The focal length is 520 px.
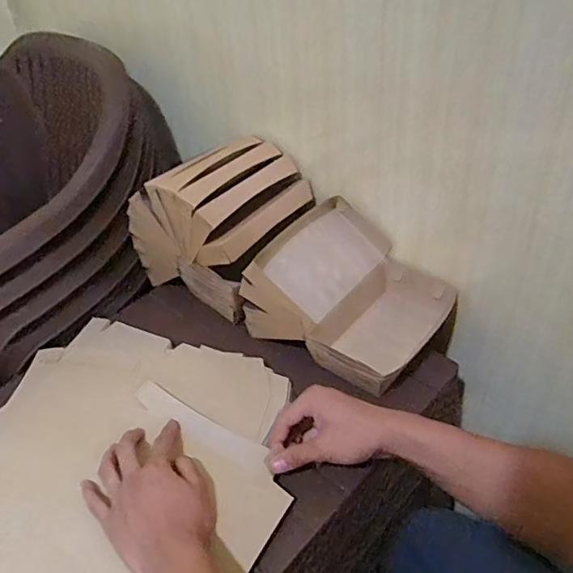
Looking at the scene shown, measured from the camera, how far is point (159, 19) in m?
0.832

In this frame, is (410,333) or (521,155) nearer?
(521,155)

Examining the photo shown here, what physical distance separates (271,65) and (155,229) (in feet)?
0.913

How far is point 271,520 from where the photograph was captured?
0.514 m

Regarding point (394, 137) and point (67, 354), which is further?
point (67, 354)

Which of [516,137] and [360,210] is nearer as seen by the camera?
[516,137]

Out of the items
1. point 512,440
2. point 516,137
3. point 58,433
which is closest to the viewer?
point 516,137

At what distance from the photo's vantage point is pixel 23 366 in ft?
2.418

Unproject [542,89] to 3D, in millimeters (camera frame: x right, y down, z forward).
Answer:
(242, -186, 495)

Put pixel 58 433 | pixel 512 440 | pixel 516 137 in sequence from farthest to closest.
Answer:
pixel 512 440 > pixel 58 433 > pixel 516 137

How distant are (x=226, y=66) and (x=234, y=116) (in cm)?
7.5

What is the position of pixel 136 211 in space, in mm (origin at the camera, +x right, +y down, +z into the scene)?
(-217, -108, 756)

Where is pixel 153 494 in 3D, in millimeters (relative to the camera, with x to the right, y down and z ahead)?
(-125, 195, 493)

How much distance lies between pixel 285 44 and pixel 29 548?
0.651 meters

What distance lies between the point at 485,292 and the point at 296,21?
41.2cm

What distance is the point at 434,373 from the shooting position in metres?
0.651

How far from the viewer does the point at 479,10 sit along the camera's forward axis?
491 millimetres

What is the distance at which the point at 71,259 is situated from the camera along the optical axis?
2.527 ft

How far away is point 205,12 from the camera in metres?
0.758

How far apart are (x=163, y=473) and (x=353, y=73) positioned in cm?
51.7

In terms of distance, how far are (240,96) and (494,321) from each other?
48.8 cm

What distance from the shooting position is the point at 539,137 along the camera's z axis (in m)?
0.523

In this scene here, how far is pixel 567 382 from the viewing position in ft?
2.019
